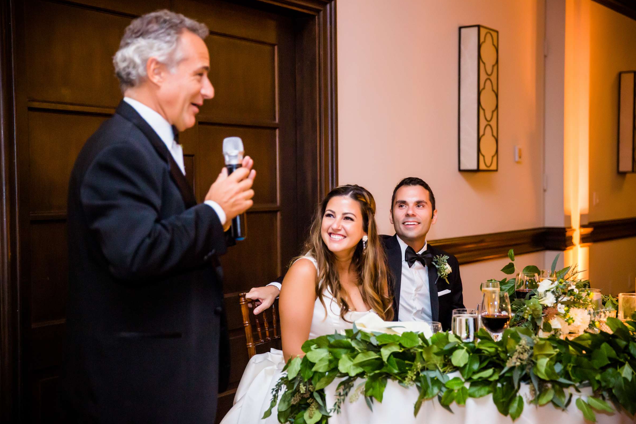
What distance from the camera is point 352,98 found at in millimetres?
3450

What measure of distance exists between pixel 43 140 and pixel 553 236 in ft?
14.6

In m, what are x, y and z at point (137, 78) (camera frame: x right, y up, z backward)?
(-0.41, 0.30, -1.43)

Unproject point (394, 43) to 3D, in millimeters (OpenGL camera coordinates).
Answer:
(463, 1016, -3758)

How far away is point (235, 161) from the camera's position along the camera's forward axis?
4.77 ft

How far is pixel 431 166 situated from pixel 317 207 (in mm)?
1645

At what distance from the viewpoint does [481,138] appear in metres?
4.33

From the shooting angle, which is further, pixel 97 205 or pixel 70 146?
pixel 70 146

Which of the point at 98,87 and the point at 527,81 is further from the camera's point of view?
the point at 527,81

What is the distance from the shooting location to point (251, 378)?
2255 mm

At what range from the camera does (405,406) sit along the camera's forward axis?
1648 millimetres

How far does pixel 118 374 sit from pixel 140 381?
0.05 m

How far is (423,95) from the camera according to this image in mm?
4038

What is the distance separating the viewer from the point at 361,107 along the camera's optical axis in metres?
3.52

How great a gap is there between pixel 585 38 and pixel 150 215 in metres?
5.38

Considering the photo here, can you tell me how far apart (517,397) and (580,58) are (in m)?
4.79

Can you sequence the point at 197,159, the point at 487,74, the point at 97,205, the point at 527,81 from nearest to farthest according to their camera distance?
the point at 97,205
the point at 197,159
the point at 487,74
the point at 527,81

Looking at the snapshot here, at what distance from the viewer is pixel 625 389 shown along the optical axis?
1.54 m

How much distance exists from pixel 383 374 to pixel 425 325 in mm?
299

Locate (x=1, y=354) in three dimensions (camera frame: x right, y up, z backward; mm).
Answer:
(-1081, -486, -2130)

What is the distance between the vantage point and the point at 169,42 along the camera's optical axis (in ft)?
4.61

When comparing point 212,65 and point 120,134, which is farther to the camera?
point 212,65

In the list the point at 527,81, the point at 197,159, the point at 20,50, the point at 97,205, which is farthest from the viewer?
the point at 527,81
